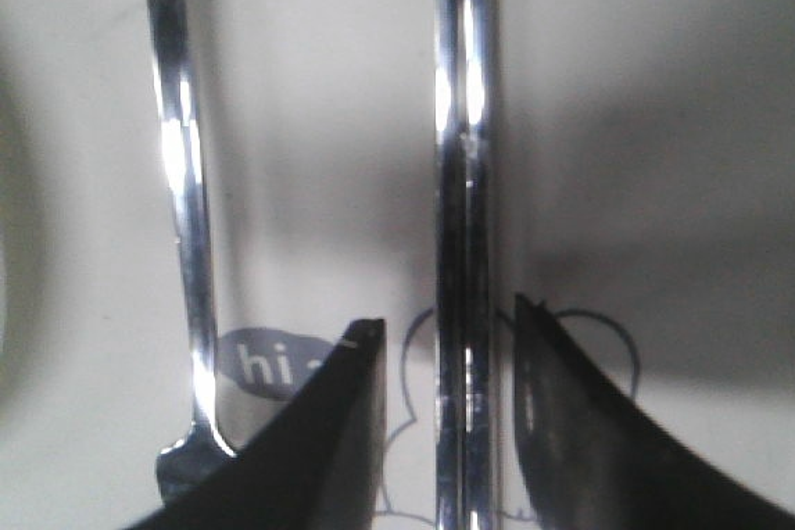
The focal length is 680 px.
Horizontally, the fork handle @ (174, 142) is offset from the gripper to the left.
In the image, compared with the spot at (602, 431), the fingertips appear higher.
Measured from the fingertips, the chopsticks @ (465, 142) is 3.9 cm away.
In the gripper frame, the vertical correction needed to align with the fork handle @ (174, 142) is 3.2 cm up.
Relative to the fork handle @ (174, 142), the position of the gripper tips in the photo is lower.
